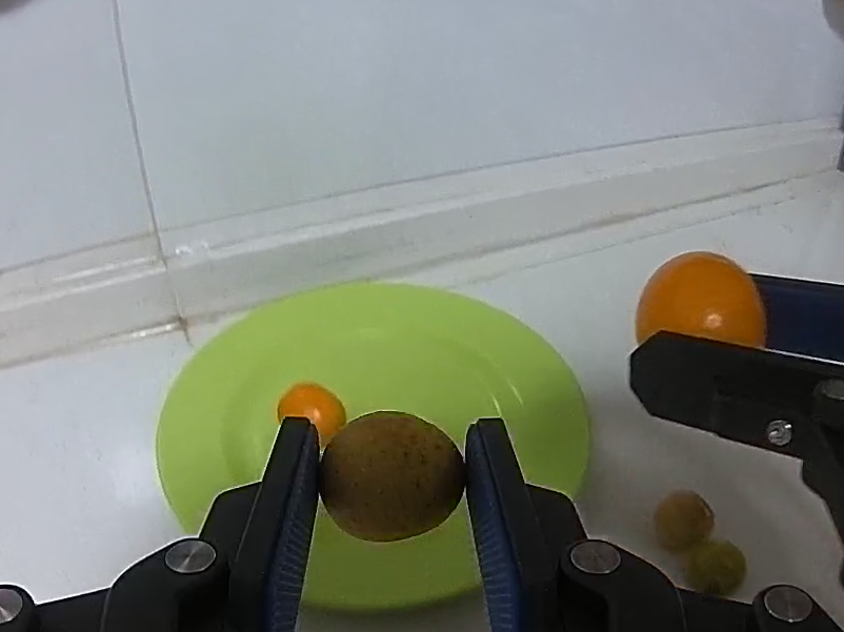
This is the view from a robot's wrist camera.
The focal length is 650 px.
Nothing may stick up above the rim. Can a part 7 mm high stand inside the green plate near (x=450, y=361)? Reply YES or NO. YES
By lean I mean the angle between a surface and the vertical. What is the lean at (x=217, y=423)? approximately 73 degrees
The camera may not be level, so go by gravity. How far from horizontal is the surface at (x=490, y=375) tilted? approximately 18 degrees
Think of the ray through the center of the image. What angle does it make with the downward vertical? approximately 52 degrees
